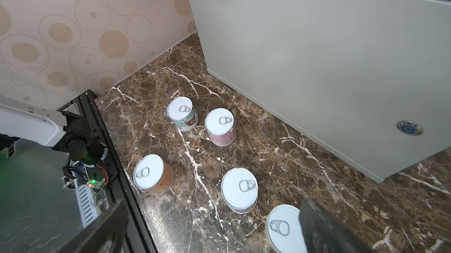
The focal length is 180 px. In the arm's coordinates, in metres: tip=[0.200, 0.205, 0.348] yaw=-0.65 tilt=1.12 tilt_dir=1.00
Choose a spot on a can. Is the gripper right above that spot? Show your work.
Can: pixel (219, 121)
Going straight down, the gripper lands at: (243, 239)
Gap right in the picture ≈ -0.034 m
Gap up in the picture ≈ 0.229 m
Picture right, in the arm's axes = (cos(yaw), sin(yaw)) = (cos(-0.65), sin(-0.65)) = (0.796, -0.605)
Picture up, in the arm's axes = (-sin(yaw), cos(yaw)) = (0.605, 0.796)
Move = gap right * picture right + gap up * picture up = -0.034 * (0.796, -0.605) + 0.229 * (0.605, 0.796) = (0.111, 0.203) m
Target = tip + move = (0.200, 0.205) + (0.111, 0.203) = (0.311, 0.408) m
Distance to move = sqrt(0.111^2 + 0.203^2) = 0.231 m
Lined up (within 0.02 m)? 0.231 >= 0.02, so no
